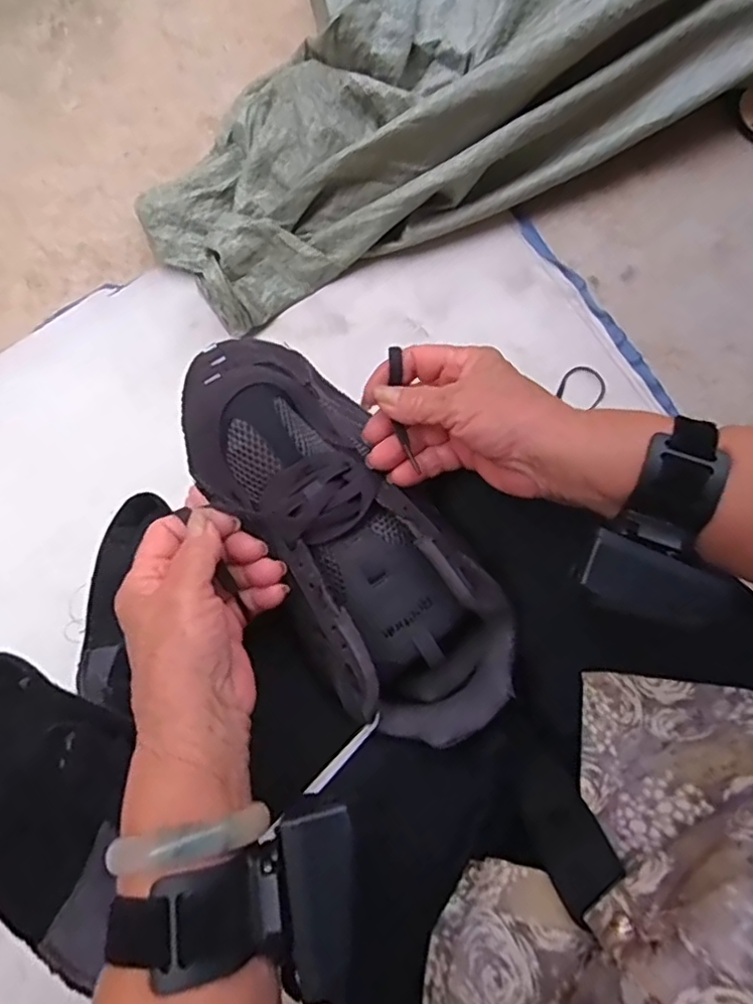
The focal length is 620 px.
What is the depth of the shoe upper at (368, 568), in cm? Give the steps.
Opposite edges: (218, 342), (477, 731)
True span ~ 28.7 cm
Apparent span = sqrt((477 - 218)**2 + (731 - 342)**2) = 467 px
Depth = focal length * true span / apparent span = 620 * 28.7 / 467 = 38.1 cm
